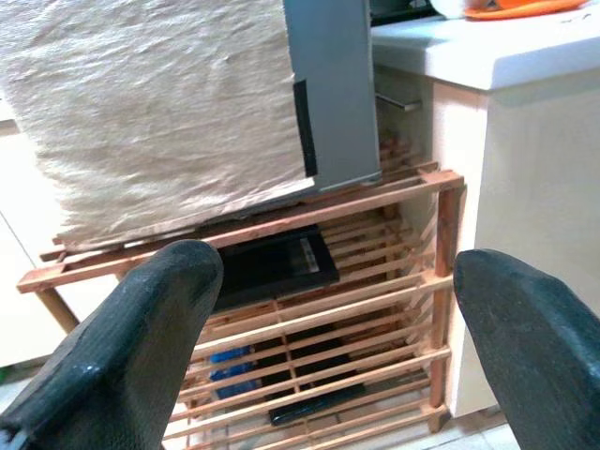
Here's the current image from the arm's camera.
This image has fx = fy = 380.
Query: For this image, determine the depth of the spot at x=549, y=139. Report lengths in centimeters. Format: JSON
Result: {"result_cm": 47.5}
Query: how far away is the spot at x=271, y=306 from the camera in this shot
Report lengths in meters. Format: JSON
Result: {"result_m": 0.626}
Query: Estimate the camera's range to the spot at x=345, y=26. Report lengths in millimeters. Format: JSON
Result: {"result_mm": 432}
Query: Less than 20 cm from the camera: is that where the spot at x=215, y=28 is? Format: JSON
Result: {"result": false}
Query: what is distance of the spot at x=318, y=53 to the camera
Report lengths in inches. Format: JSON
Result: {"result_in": 17.2}
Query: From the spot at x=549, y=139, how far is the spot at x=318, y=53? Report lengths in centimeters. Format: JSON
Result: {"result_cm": 30.9}
